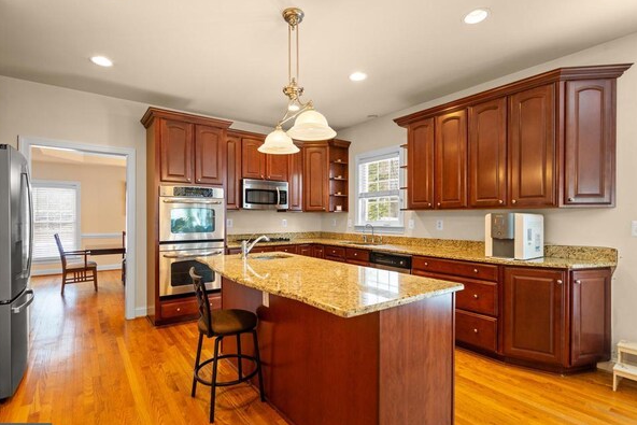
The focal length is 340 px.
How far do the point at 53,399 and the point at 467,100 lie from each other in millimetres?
4152

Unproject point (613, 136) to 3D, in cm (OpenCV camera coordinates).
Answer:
(234, -60, 267)

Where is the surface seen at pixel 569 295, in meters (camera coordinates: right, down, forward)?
(1.90, 0.63, 2.53)

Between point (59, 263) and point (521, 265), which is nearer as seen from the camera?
point (521, 265)

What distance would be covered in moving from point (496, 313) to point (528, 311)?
243 mm

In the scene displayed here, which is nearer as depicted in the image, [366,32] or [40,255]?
[366,32]

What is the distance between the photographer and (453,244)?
381 centimetres

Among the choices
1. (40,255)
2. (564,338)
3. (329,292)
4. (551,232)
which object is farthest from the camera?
(40,255)

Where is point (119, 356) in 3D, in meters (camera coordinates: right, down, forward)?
(-1.76, 1.28, 2.99)

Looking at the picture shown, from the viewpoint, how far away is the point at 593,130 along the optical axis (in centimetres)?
269

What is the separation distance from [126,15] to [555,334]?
3.96 meters

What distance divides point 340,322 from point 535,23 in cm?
257

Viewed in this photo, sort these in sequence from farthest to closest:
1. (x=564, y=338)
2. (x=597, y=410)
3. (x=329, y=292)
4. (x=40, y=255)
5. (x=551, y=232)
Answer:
(x=40, y=255)
(x=551, y=232)
(x=564, y=338)
(x=597, y=410)
(x=329, y=292)

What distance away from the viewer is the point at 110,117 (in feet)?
13.3

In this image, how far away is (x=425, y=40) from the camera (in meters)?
2.75

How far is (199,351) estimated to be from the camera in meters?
2.29

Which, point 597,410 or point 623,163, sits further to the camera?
point 623,163

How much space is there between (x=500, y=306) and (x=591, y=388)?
0.77 meters

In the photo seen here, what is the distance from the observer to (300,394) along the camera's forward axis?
193 centimetres

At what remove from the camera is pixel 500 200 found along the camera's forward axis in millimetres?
3084

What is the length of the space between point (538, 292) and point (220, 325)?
2400mm

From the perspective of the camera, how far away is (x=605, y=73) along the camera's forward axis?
2653mm

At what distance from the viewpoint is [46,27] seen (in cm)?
260
